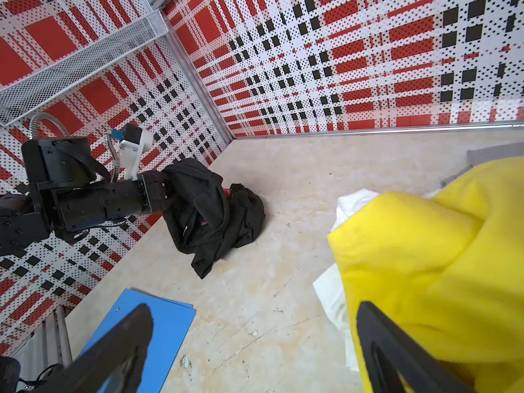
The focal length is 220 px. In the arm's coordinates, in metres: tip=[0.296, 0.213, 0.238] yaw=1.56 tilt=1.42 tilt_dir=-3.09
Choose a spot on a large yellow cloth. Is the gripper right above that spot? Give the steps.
Large yellow cloth: at (457, 261)
Spot straight below the gripper: below the picture
Error right in the picture ≈ 0.121 m
Error up in the picture ≈ 0.054 m
Picture right, in the arm's axes = (cos(yaw), sin(yaw)) = (cos(1.56), sin(1.56)) = (0.011, 1.000)
Picture up, in the arm's axes = (-sin(yaw), cos(yaw)) = (-1.000, 0.011)
Move = error right × picture right + error up × picture up = 0.121 × (0.011, 1.000) + 0.054 × (-1.000, 0.011) = (-0.053, 0.122) m
Goal = tip + move = (0.296, 0.213) + (-0.053, 0.122) = (0.243, 0.335) m
Distance to move = √((-0.053)² + 0.122²) = 0.133 m
Lined up (within 0.02 m)? 0.133 ≥ 0.02, so no
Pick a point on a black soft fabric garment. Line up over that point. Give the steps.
Black soft fabric garment: at (212, 224)
Spot straight below the gripper: below the picture
Error right in the picture ≈ -0.151 m
Error up in the picture ≈ 0.255 m
Picture right, in the arm's axes = (cos(yaw), sin(yaw)) = (cos(1.56), sin(1.56)) = (0.011, 1.000)
Picture up, in the arm's axes = (-sin(yaw), cos(yaw)) = (-1.000, 0.011)
Move = error right × picture right + error up × picture up = -0.151 × (0.011, 1.000) + 0.255 × (-1.000, 0.011) = (-0.257, -0.148) m
Goal = tip + move = (0.296, 0.213) + (-0.257, -0.148) = (0.039, 0.065) m
Distance to move = √((-0.257)² + (-0.148)²) = 0.297 m
Already lined up (within 0.02 m)? 0.297 ≥ 0.02, so no
